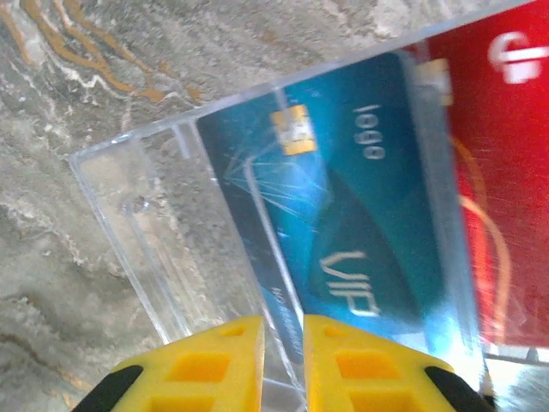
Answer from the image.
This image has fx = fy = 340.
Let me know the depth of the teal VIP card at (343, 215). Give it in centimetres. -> about 8.1 cm
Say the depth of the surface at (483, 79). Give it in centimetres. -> about 7.2 cm
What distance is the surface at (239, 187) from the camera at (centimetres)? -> about 9.1 cm
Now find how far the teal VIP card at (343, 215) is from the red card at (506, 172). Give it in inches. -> about 1.5 in
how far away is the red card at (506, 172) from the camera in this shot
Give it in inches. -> about 3.1 in
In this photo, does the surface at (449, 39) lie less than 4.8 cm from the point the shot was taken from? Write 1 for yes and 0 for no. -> 0
